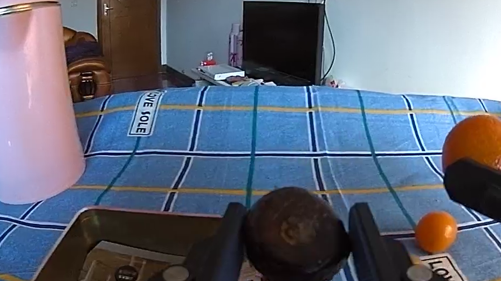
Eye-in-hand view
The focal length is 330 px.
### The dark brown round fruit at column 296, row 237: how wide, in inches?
Somewhere near 1.4 in.

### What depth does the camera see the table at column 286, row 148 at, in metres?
It's roughly 0.417 m from the lens.

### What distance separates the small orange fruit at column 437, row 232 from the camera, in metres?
0.248 m or so.

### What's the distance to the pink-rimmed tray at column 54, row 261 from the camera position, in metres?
0.158 m.

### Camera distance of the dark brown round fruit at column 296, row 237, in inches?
The depth is 4.1 in.

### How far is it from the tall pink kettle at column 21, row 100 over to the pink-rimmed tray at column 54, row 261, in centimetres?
They're about 18.5 cm apart.

